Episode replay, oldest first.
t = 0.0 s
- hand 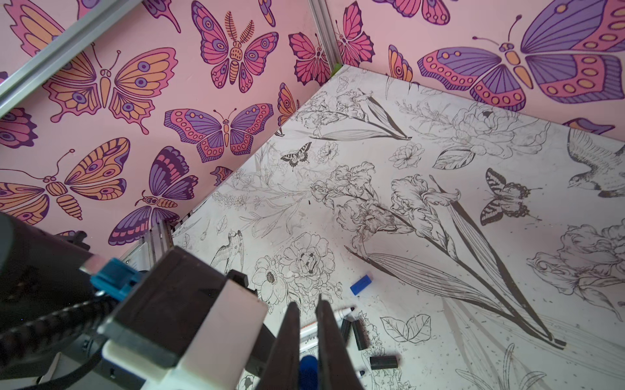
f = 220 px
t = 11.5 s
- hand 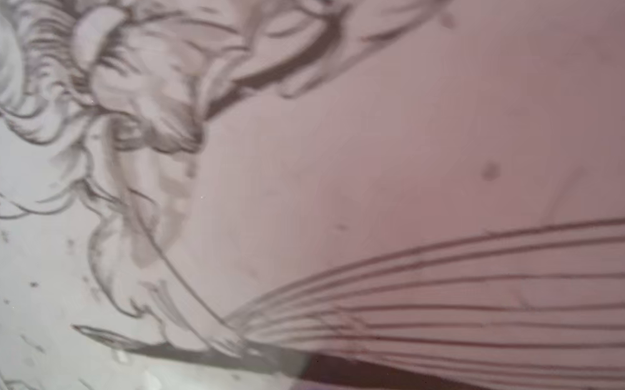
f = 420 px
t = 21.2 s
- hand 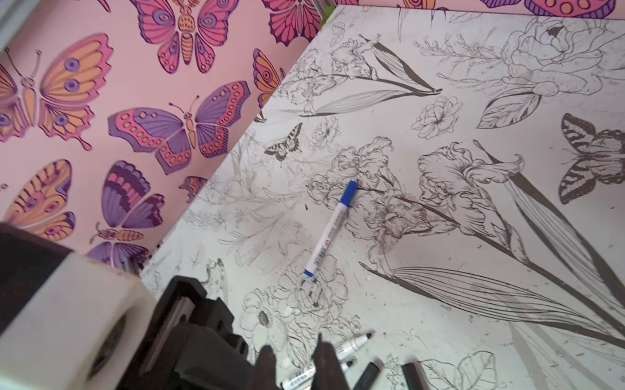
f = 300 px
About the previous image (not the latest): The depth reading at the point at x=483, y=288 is 0.08 m.
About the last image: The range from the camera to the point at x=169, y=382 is 0.13 m.
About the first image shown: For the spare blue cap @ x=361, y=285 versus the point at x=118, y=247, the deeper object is the point at x=118, y=247.
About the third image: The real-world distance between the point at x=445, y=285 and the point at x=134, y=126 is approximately 0.59 m.
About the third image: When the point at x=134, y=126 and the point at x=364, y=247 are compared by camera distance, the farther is the point at x=134, y=126.
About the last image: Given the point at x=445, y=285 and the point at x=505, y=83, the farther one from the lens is the point at x=505, y=83.
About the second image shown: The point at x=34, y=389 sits 0.11 m from the camera.
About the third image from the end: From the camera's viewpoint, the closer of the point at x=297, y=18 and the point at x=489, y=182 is the point at x=489, y=182.
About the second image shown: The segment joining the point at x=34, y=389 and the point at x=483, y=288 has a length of 0.12 m.
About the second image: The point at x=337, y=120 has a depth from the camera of 0.08 m.
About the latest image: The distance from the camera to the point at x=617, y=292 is 0.26 m.
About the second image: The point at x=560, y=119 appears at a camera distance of 0.07 m.
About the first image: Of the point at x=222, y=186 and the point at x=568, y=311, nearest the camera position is the point at x=568, y=311.
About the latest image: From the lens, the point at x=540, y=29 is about 0.39 m away.
